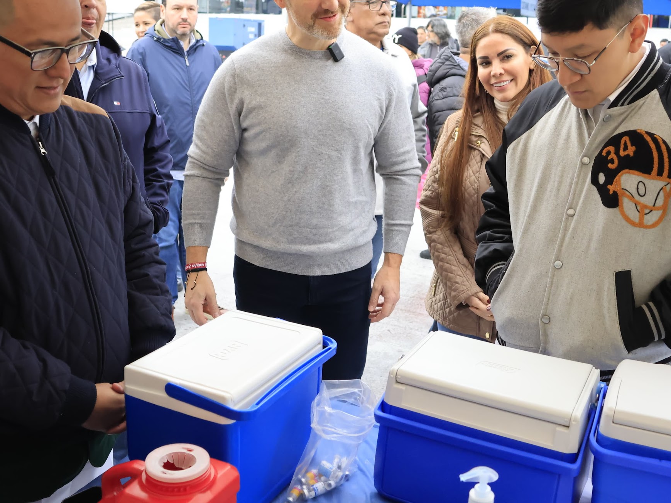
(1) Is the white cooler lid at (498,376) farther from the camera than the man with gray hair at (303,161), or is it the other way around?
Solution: That would be the man with gray hair.
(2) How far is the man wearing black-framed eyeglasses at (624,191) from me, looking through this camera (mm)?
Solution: 1762 millimeters.
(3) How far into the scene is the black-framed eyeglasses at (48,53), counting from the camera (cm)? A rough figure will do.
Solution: Looks like 166 centimeters.
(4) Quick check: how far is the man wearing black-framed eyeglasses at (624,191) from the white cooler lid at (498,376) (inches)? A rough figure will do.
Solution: They're about 18 inches apart.
